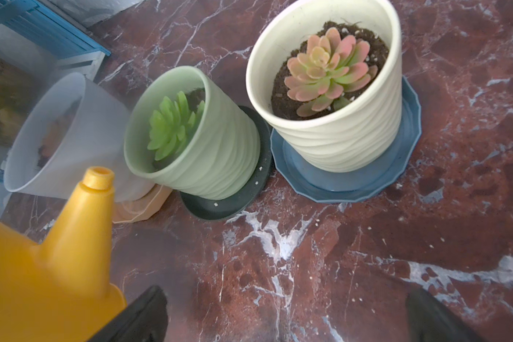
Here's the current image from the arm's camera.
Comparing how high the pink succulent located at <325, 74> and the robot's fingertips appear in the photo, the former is higher.
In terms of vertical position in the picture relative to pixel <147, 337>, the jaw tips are further up.
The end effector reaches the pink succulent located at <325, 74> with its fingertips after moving 2.6cm right, 5.9cm up and 10.8cm forward.
